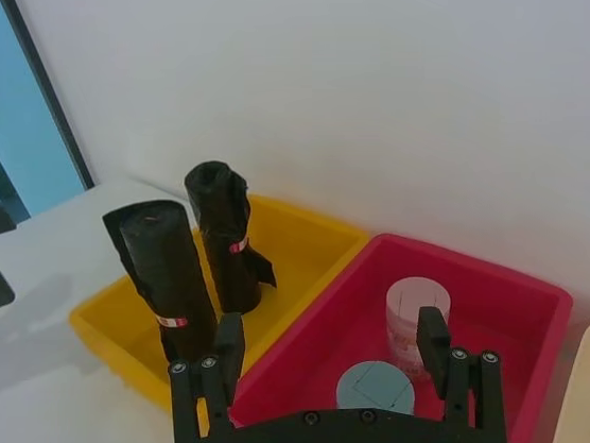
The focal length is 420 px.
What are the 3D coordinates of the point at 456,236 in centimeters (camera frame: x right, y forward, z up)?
(14.9, 37.8, -1.4)

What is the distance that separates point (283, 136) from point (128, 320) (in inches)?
9.64

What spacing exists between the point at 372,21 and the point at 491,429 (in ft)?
1.013

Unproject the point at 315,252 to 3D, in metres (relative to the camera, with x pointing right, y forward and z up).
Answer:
(0.023, 0.466, -0.035)

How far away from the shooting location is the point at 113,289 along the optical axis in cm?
39.0

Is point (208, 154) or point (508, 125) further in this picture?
point (208, 154)

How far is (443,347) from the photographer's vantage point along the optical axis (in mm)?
143

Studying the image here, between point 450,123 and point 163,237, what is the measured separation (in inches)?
9.37

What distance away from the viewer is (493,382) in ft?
0.417

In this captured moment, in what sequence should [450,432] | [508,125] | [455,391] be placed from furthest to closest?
1. [508,125]
2. [455,391]
3. [450,432]

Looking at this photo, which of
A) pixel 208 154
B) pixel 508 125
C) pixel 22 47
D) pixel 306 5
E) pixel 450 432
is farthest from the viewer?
pixel 22 47

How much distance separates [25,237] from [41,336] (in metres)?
0.209

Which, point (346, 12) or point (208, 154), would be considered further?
point (208, 154)

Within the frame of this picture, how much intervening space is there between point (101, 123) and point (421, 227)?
0.575m

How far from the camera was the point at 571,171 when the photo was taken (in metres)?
0.292

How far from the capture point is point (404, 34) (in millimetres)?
320

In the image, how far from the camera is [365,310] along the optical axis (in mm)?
412

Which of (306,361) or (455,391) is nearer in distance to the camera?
(455,391)

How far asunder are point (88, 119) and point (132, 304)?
0.465 metres

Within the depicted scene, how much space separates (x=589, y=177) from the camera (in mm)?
286

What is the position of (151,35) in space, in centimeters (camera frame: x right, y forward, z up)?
(-17.3, 51.2, 22.4)

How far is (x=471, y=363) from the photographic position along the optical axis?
13.7 centimetres

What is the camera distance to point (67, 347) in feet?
1.398
